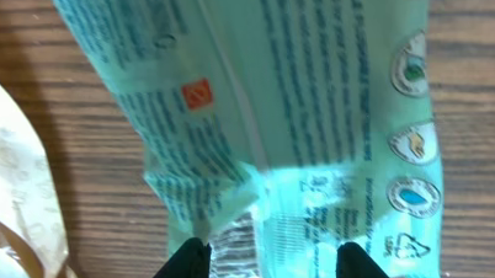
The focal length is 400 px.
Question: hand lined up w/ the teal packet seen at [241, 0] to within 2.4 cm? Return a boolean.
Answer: False

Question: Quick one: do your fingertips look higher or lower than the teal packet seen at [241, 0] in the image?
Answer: Lower.

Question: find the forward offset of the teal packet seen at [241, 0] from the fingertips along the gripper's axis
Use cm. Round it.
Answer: Approx. 2 cm.

